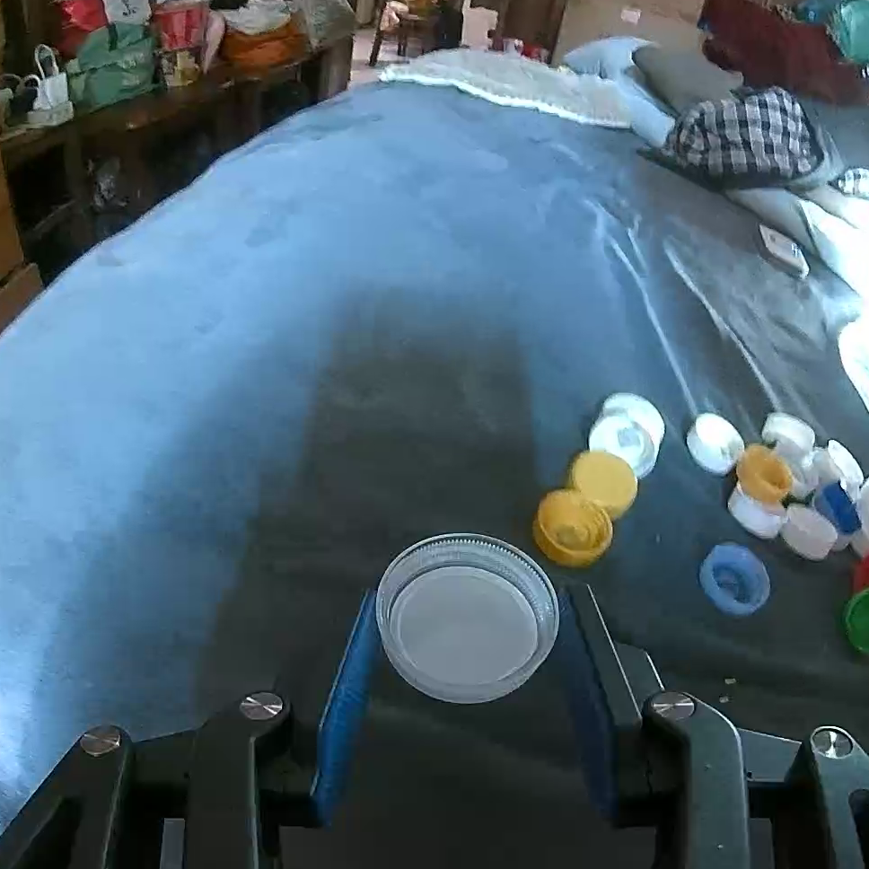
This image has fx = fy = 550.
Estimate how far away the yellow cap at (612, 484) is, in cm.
22.2
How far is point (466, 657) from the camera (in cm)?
11.1
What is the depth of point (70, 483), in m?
0.176
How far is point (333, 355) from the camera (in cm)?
25.1
